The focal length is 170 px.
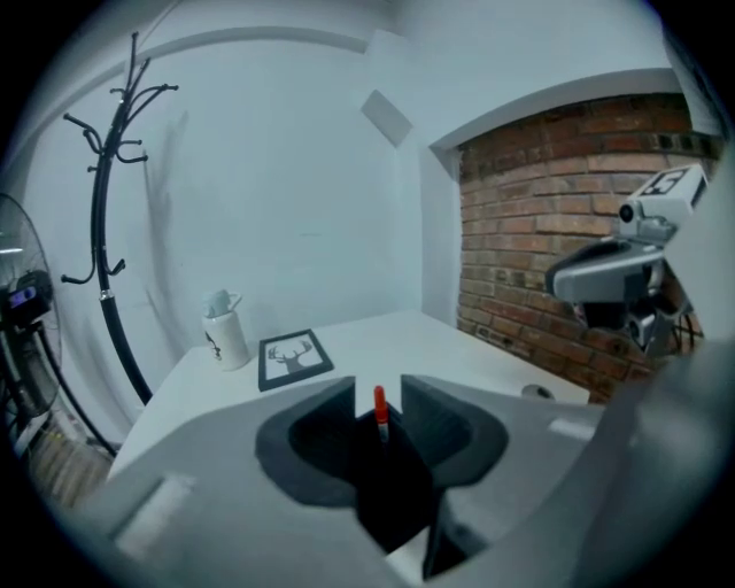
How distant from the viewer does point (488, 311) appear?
582 mm

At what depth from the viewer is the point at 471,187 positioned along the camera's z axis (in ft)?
1.832

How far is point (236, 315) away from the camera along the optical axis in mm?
332

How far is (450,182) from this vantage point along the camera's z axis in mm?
597

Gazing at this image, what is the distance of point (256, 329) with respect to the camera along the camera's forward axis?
1.797 ft

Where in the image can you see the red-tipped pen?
(379, 403)

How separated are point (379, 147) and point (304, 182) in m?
0.352

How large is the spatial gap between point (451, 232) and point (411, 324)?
1.345 ft

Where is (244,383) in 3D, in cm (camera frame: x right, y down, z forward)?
(-25.6, 18.2, 28.1)

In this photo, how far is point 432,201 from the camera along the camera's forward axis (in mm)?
579

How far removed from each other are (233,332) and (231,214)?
1.295ft

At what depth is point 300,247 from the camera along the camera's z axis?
1.846ft

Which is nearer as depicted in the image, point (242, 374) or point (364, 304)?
point (242, 374)

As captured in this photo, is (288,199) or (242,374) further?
(288,199)

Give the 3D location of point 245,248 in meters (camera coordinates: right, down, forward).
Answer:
(-0.411, -0.145, 0.486)

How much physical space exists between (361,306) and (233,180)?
65.1 centimetres

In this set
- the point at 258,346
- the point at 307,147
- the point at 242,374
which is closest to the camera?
the point at 242,374

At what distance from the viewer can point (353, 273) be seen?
0.662 m
